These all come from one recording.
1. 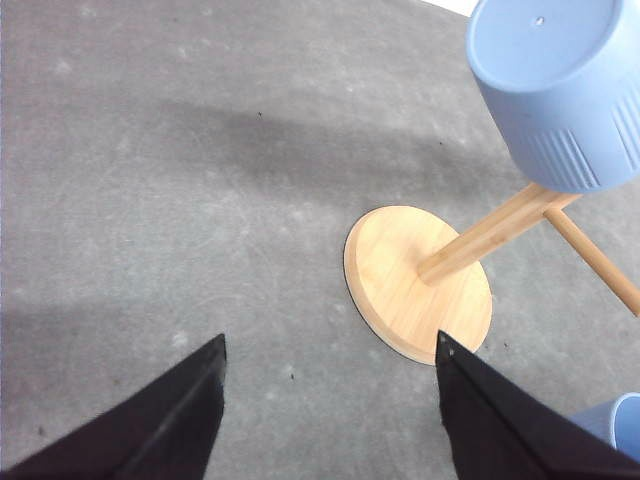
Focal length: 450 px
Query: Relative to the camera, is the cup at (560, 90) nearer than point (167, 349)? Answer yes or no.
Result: yes
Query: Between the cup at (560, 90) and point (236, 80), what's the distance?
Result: Approximately 0.334 meters.
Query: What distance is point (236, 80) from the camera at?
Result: The depth is 0.440 meters.
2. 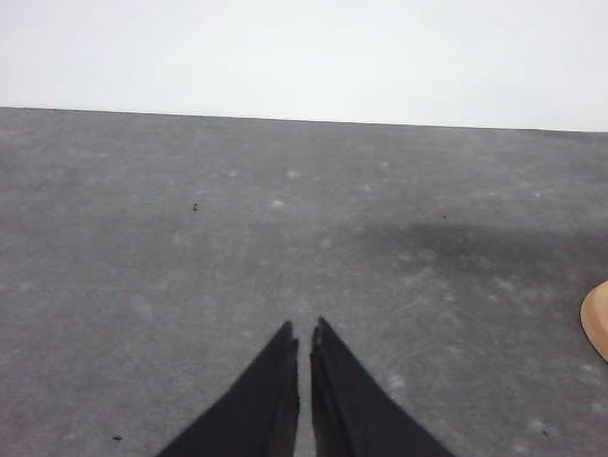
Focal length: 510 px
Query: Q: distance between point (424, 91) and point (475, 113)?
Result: approx 0.085 meters
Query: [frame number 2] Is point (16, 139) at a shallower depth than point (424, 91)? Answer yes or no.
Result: yes
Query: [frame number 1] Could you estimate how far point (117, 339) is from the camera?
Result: About 0.280 meters from the camera.
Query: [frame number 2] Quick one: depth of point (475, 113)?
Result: Somewhere near 0.740 meters.
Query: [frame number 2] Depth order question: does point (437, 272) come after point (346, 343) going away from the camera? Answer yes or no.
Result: yes
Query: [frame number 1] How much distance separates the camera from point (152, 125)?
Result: Around 0.370 meters.
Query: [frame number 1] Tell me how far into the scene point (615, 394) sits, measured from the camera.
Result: 0.461 meters from the camera.
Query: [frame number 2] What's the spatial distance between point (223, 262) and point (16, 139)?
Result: roughly 0.369 meters
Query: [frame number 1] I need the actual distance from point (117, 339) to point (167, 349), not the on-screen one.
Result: ~0.030 meters
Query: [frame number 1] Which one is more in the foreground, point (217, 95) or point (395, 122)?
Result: point (217, 95)
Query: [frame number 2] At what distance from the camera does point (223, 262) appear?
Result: Roughly 0.398 meters from the viewpoint.
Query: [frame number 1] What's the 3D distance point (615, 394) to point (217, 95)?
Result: Roughly 0.489 meters.
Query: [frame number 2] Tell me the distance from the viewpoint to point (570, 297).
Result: The depth is 0.385 meters.
